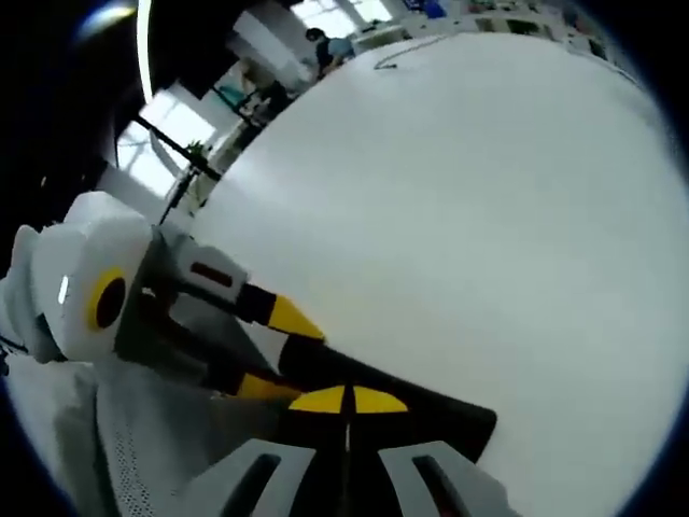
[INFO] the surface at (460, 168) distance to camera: 16.5 centimeters
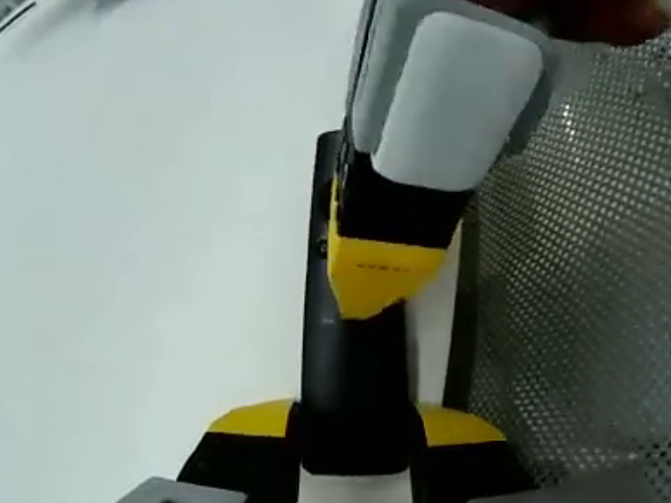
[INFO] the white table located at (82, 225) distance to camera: 17.5 centimeters
